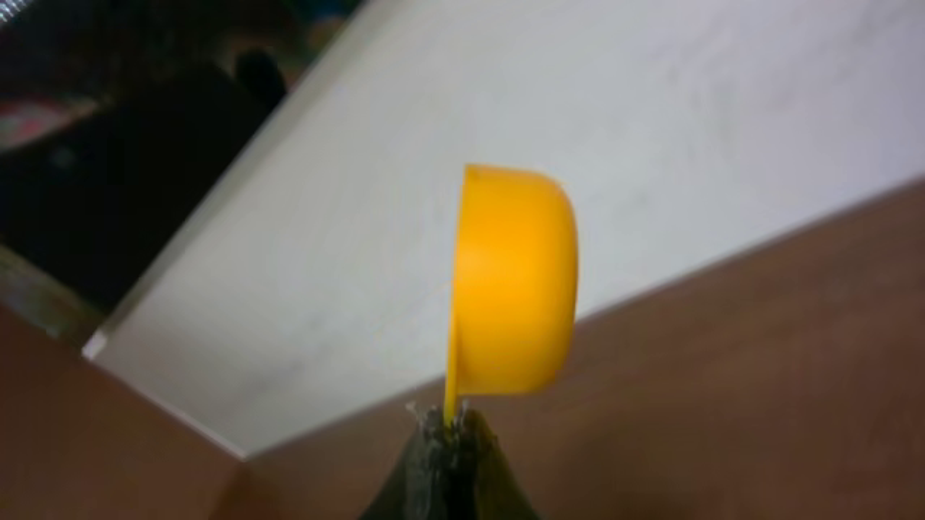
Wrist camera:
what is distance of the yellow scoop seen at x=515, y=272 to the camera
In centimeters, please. 9.3 centimeters
